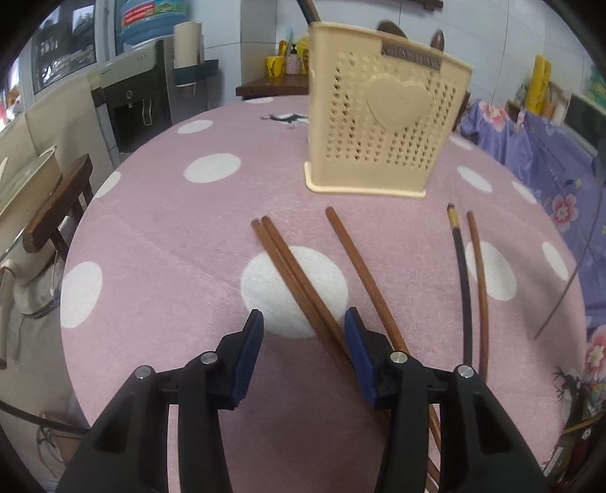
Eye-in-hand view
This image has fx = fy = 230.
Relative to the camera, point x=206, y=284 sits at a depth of 5.8 inches.
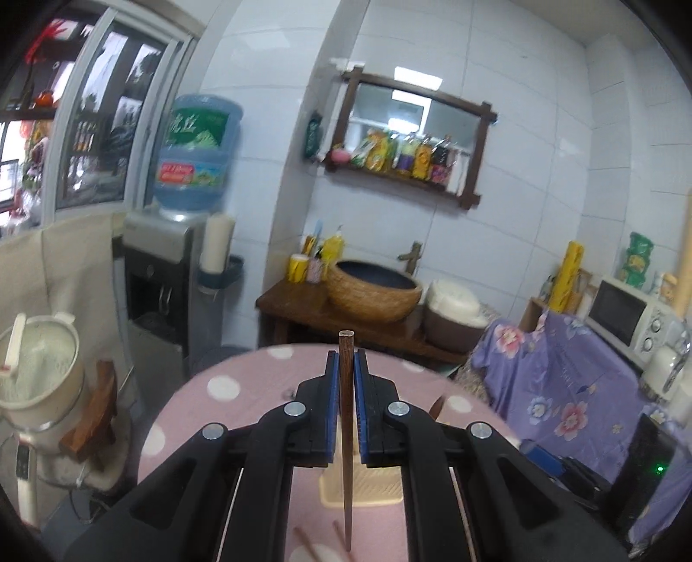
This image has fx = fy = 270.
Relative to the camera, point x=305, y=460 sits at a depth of 2.4 inches.
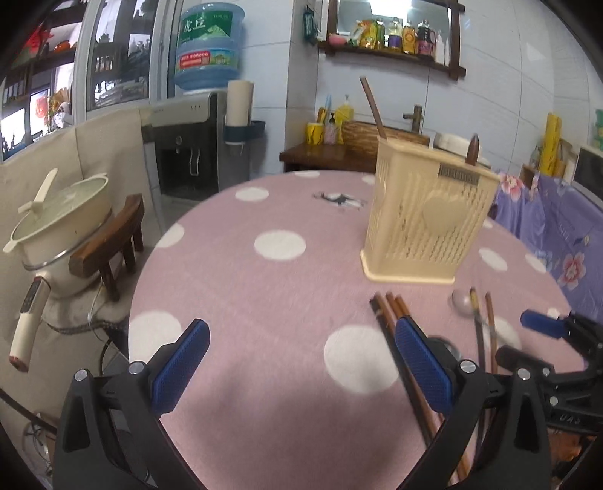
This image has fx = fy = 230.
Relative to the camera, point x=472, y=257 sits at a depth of 12.5 inches.
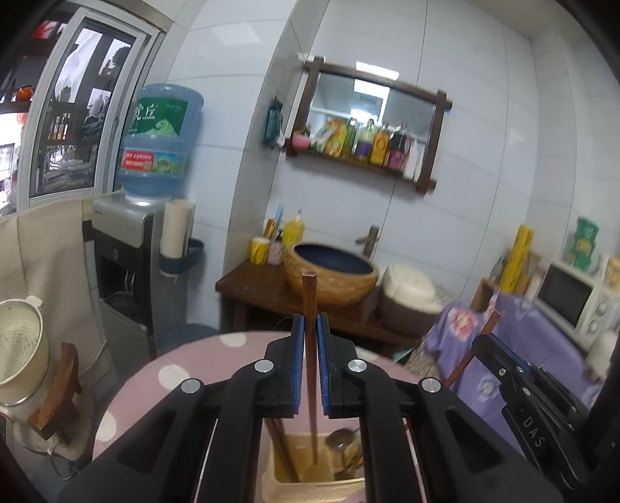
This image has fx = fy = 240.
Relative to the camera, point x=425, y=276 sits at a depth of 33.7 inches.
